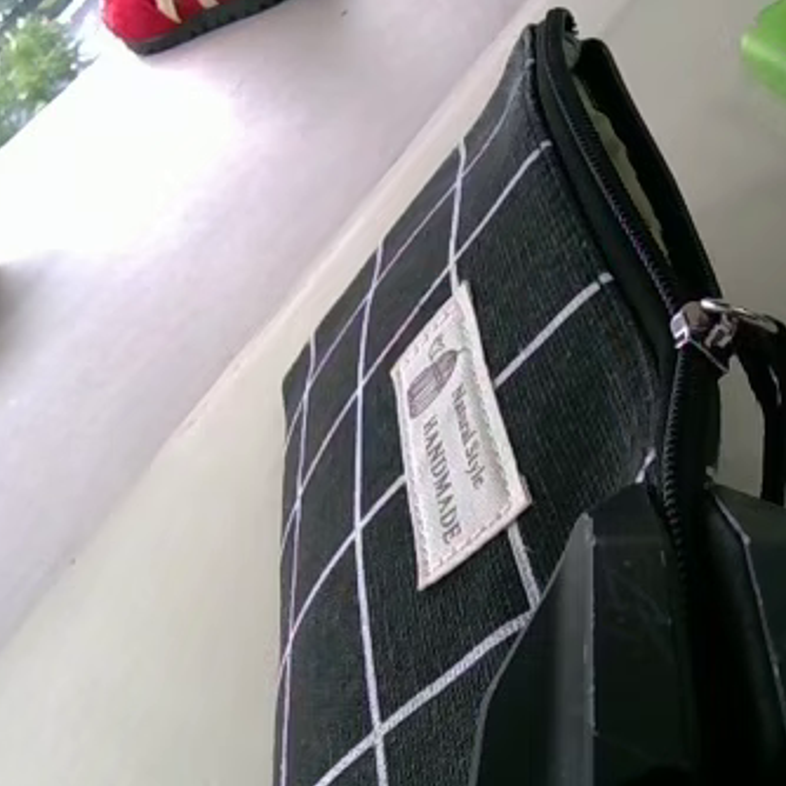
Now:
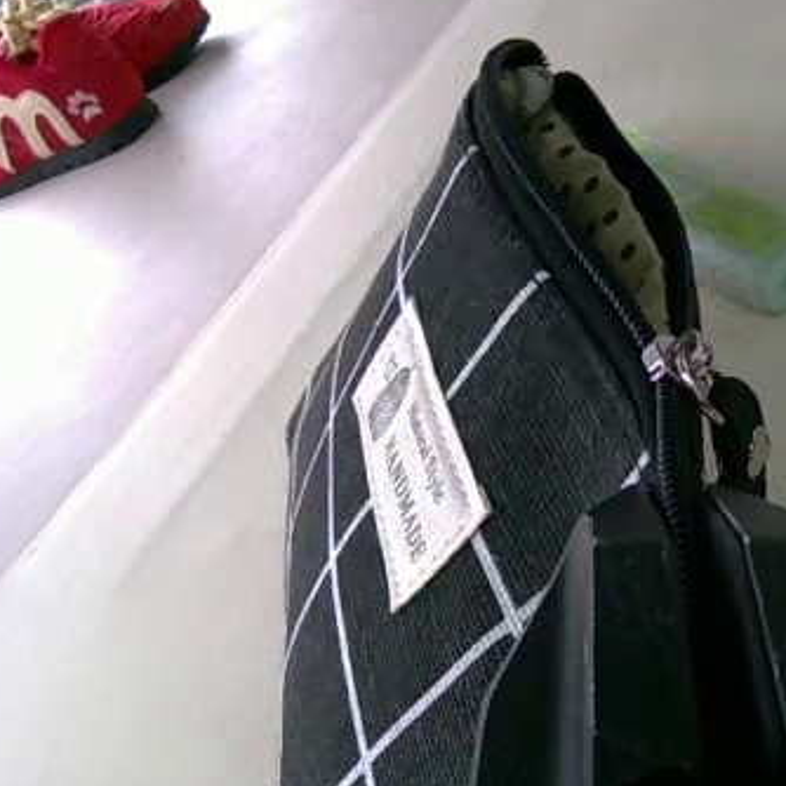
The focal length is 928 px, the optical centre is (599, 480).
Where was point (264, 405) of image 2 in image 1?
hidden
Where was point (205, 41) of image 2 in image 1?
out of view
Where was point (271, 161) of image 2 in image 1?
[436, 21]
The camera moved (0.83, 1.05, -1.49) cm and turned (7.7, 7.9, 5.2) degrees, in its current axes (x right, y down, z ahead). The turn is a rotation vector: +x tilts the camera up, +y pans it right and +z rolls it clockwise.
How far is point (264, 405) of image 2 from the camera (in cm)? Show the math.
Same point in image 1: hidden, so can't triangulate
Depth ≈ 27.6 cm
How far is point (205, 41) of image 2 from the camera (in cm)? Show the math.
Same point in image 1: out of view, so can't triangulate
Depth ≈ 57.4 cm
